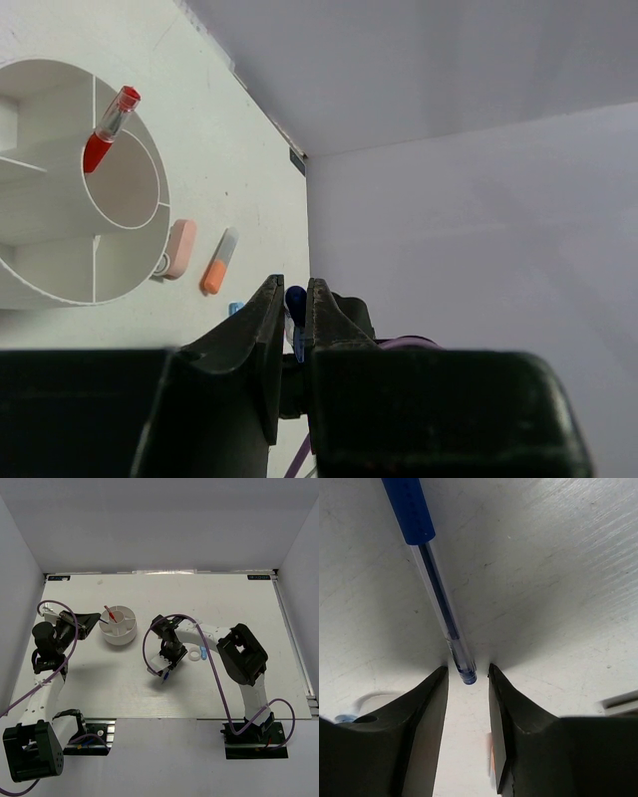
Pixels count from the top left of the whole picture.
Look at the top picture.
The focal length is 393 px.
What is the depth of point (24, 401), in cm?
3.2
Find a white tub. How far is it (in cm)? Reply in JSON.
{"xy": [40, 214], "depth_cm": 22.1}
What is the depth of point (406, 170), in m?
0.980
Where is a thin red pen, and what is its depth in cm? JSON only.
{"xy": [109, 124], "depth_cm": 20.0}
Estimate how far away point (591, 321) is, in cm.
78.4
